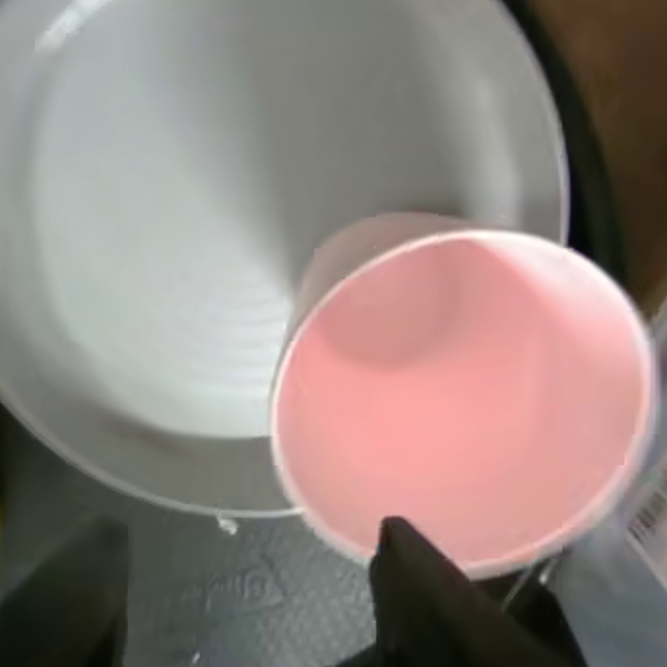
Compared with the pink cup at x=466, y=396, the jaws are further to the left in the image.
If the robot picked up the pink cup at x=466, y=396, it would carry it to the plate at x=158, y=223 by moving it to the left in the frame.
The vertical direction in the picture that takes the plate at x=158, y=223 to the pink cup at x=466, y=396 is down.
